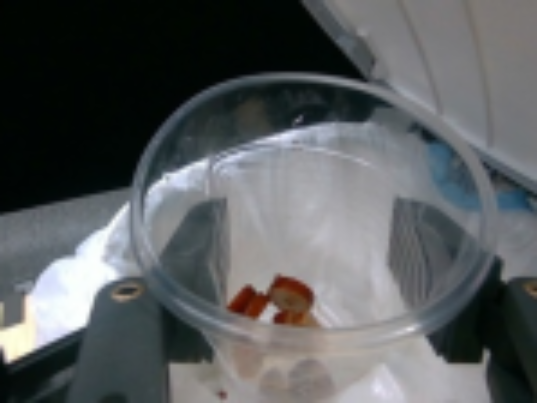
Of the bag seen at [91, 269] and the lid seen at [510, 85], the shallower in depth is the lid.
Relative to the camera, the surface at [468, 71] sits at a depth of 14.5 cm.
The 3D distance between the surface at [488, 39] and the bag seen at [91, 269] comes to 17.7 cm.
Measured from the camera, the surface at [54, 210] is 135.4 cm away.
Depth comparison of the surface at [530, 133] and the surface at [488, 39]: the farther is the surface at [530, 133].
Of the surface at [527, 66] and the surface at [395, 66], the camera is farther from the surface at [395, 66].
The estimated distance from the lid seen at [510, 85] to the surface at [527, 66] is 1.5 cm.
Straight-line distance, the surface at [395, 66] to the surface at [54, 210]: 144.3 cm.
